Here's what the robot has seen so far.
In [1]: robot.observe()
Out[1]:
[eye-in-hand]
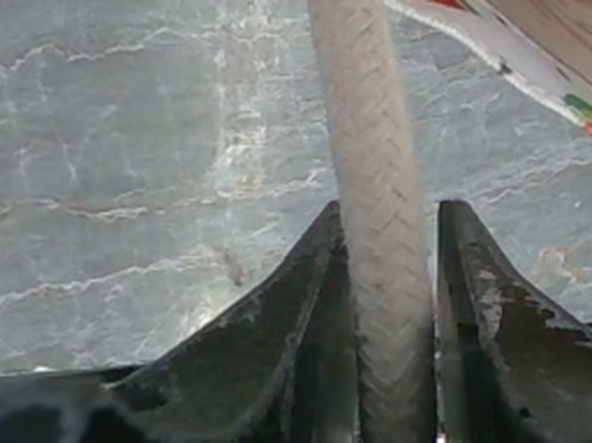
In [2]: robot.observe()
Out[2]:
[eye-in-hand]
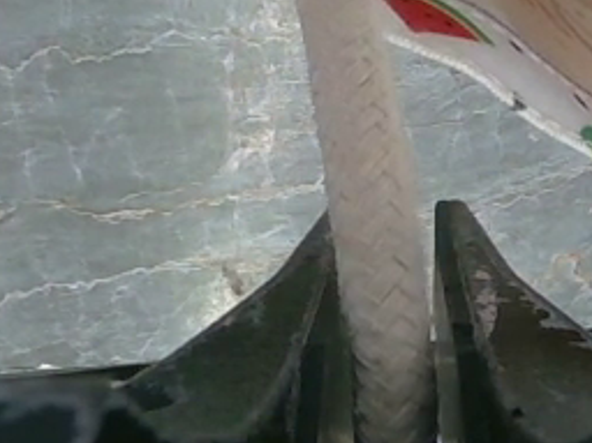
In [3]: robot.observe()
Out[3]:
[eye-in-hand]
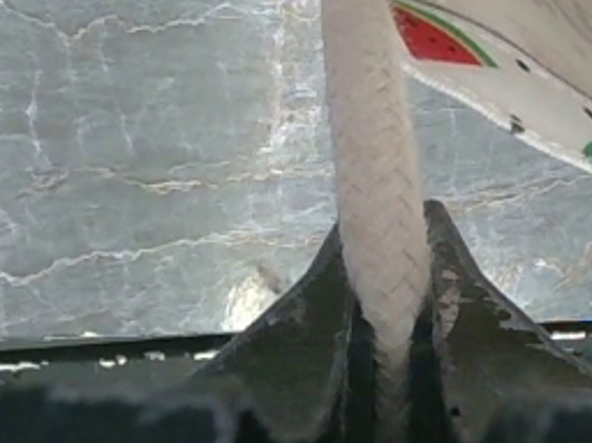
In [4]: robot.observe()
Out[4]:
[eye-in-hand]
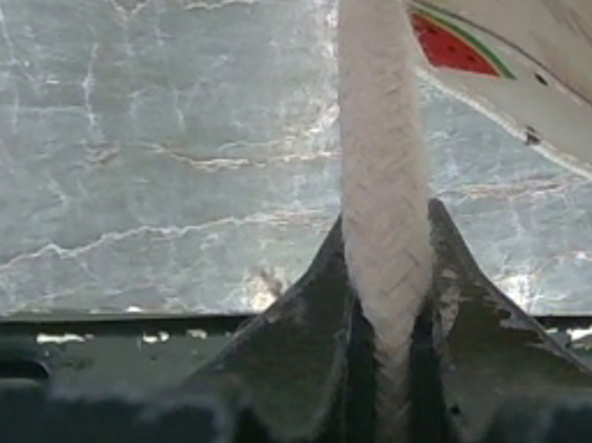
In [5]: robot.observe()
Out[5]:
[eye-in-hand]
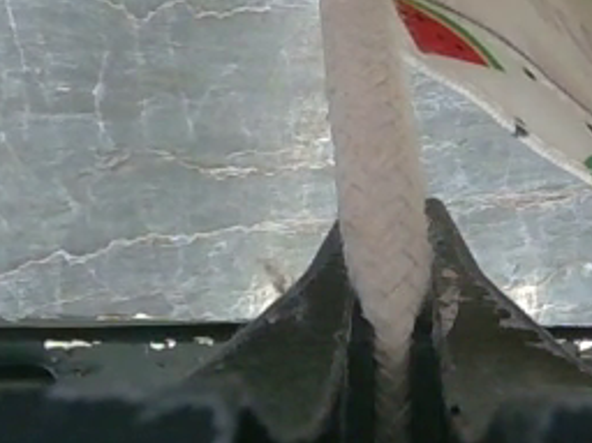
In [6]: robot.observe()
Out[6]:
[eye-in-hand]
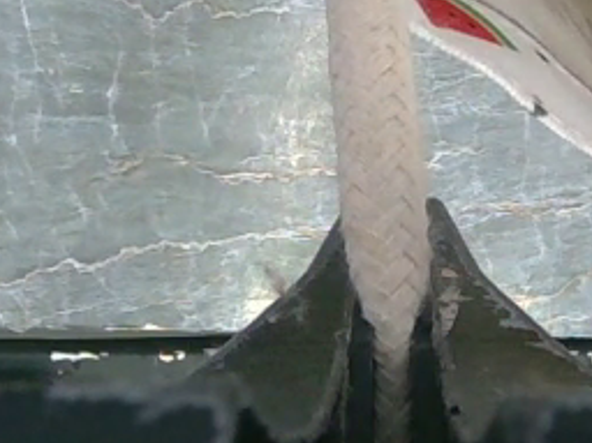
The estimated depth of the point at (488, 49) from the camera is 5.4 inches.
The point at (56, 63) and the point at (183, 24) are 1.5 inches apart.
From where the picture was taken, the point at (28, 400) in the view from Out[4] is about 1.5 inches away.
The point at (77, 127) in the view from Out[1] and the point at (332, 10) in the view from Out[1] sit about 7.5 inches from each other.
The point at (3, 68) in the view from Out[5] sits 10.7 inches from the camera.
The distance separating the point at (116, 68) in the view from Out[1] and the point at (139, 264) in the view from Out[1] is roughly 2.9 inches.
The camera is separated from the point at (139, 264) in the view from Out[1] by 12.5 inches.
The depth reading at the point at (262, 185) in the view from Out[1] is 12.4 inches.
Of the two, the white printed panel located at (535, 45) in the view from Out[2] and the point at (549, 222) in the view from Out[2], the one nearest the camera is the white printed panel located at (535, 45) in the view from Out[2].
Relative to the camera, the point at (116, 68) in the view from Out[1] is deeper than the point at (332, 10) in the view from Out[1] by 6.7 inches.
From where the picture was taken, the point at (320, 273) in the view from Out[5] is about 4.4 inches away.
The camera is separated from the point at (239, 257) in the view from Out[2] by 12.8 inches.
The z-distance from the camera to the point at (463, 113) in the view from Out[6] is 11.8 inches.
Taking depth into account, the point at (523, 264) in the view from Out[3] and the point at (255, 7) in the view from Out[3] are 6.3 inches apart.
